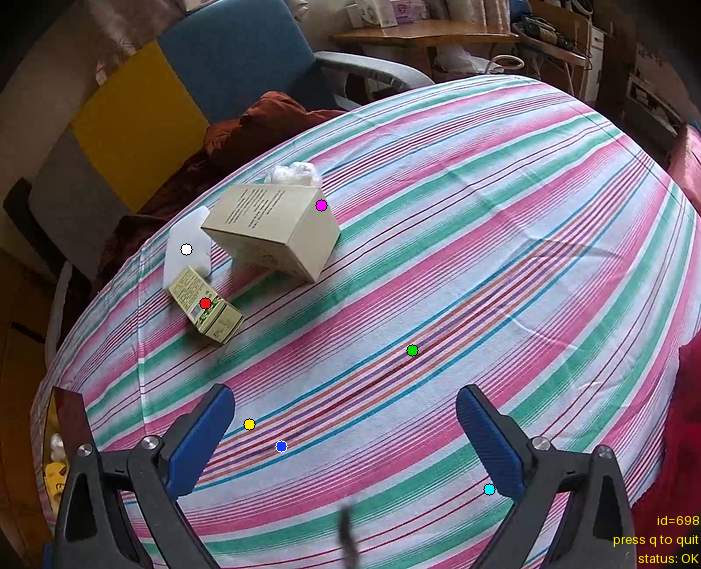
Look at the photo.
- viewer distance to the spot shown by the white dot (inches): 9.4
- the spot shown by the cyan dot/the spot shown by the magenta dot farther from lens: spot shown by the magenta dot
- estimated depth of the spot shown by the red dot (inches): 7.3
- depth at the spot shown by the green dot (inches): 6.4
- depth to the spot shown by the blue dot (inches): 6.1
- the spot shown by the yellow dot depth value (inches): 6.6
